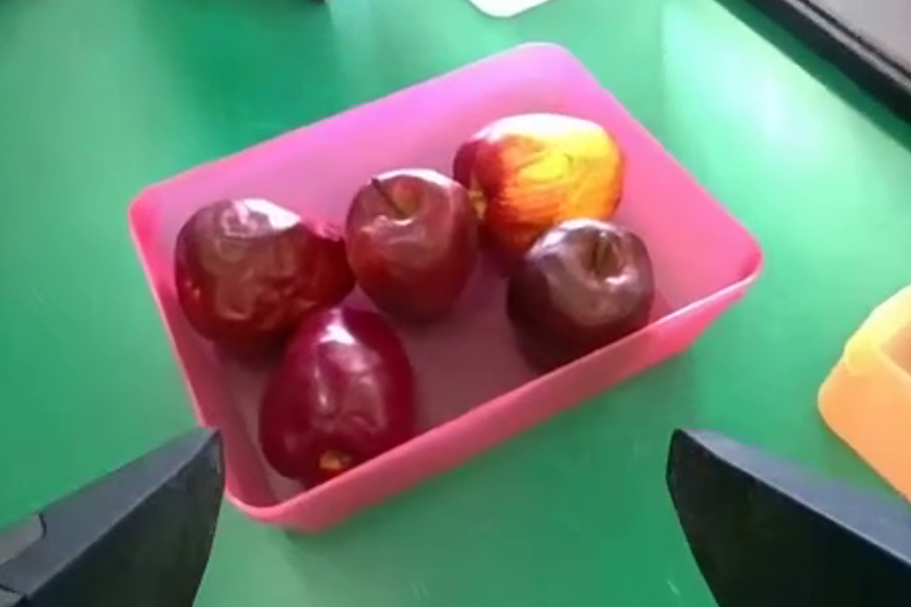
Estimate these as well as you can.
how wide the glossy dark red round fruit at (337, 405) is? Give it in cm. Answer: 7.3 cm
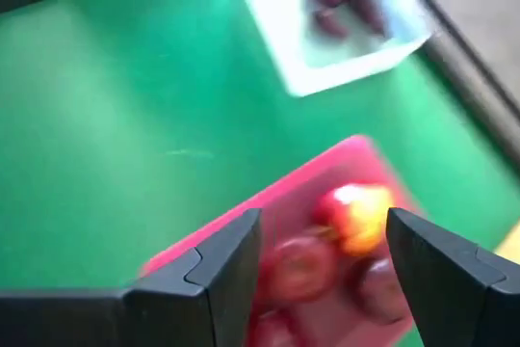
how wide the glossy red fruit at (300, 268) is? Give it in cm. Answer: 6.7 cm
